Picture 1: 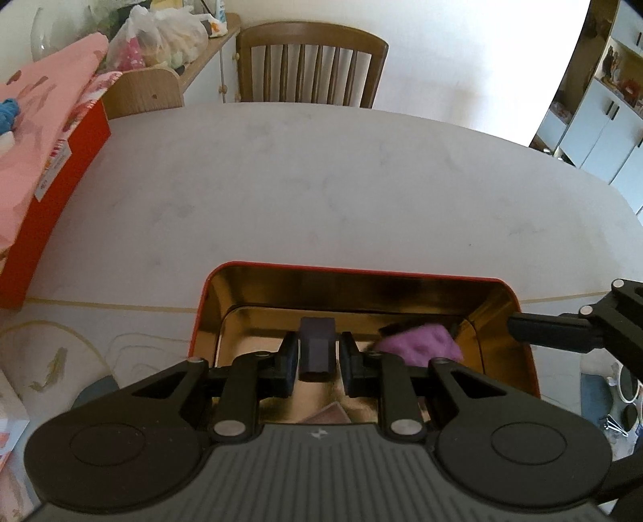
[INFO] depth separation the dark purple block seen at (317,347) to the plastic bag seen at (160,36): 19.0 centimeters
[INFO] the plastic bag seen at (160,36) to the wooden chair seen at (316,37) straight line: 55.1 centimeters
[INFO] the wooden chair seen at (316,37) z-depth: 71.0 centimeters
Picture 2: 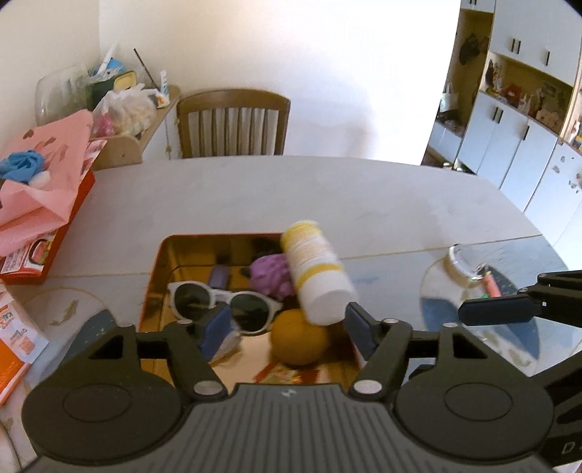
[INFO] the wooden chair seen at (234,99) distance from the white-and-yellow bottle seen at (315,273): 97.6 centimeters
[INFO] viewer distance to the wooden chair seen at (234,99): 95.9 centimeters
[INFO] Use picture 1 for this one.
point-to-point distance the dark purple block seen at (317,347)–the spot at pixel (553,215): 38.4 centimeters
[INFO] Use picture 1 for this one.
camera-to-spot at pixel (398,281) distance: 16.1 centimeters
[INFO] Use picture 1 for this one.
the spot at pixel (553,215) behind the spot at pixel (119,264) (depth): 10.1 centimeters
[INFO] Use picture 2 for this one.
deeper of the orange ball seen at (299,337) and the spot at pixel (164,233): the spot at pixel (164,233)
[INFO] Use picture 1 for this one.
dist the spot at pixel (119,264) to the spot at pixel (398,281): 21.7 centimeters
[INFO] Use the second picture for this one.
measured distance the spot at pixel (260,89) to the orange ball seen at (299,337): 108.2 centimeters
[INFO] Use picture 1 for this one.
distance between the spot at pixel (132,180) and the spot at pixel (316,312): 24.7 centimeters
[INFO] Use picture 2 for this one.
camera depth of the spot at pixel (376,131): 124.5 centimeters
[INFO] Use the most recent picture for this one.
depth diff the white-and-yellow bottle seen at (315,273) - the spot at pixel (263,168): -31.3 centimeters
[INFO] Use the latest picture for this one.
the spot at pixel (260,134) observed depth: 108.3 centimeters
